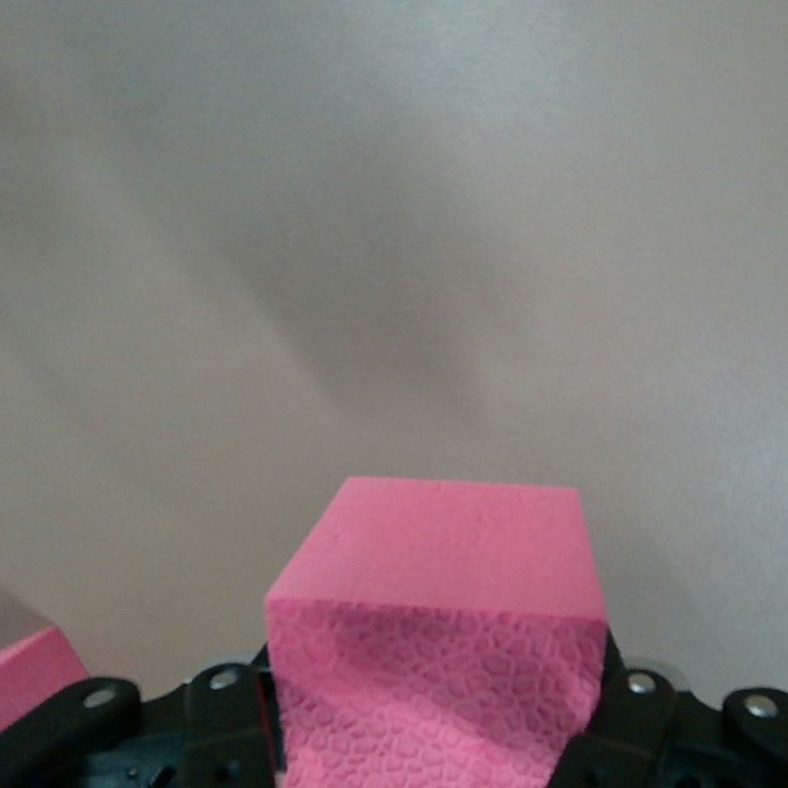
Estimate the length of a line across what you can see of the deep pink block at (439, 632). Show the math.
Real size: about 6.0 cm
Edges: (268, 632), (604, 632)
Apparent size = 604 - 268 = 336 px
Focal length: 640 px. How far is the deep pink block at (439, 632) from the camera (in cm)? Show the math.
Distance from the camera = focal length * real size / apparent size = 640 * 6.0 / 336 = 11.4 cm
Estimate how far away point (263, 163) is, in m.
0.29
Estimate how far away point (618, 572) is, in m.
0.31
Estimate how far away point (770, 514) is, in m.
0.29
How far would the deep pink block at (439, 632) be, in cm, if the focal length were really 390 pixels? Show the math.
Distance from the camera = focal length * real size / apparent size = 390 * 6.0 / 336 = 7.0 cm
